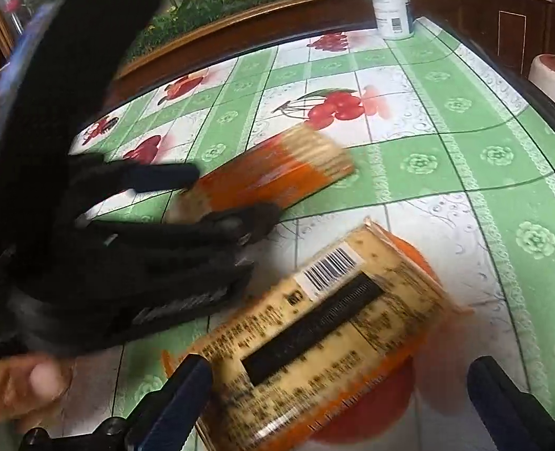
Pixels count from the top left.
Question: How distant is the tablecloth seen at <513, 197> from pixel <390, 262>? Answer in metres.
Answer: 0.090

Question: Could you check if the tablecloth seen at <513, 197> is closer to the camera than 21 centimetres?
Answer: yes

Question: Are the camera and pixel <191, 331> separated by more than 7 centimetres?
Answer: yes

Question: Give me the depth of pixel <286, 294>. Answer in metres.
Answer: 0.127

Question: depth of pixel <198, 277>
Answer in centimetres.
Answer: 10.4

